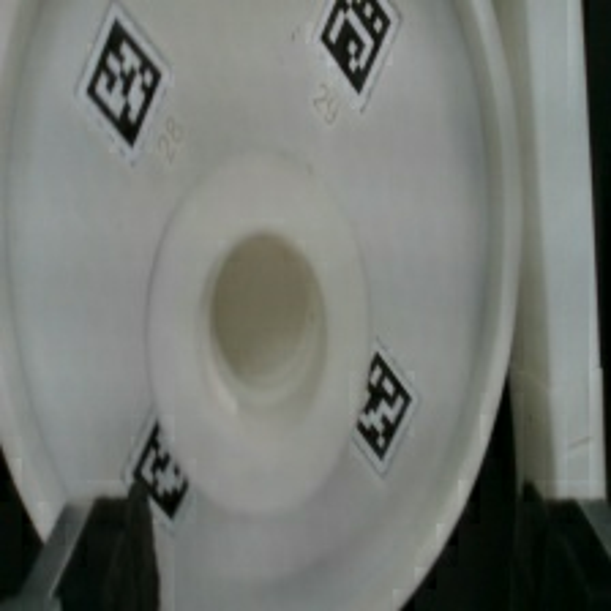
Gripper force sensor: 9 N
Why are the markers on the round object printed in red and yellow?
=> They aren't red and yellow; the markers are black and white.
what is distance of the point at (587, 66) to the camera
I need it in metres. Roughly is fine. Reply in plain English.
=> The z-distance from the camera to the point at (587, 66) is 0.18 metres.
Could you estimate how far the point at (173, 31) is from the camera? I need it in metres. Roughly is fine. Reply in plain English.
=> The point at (173, 31) lies at roughly 0.16 metres from the camera.
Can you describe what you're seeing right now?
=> I see a large round white object with a raised ring and a hole in its centre, patterned square markers stuck around it, and a pale upright strip to its right, with dark gripper parts at the bottom.
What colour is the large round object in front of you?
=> White
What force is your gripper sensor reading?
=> 9 N
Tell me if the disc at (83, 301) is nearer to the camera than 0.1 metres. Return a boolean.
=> false
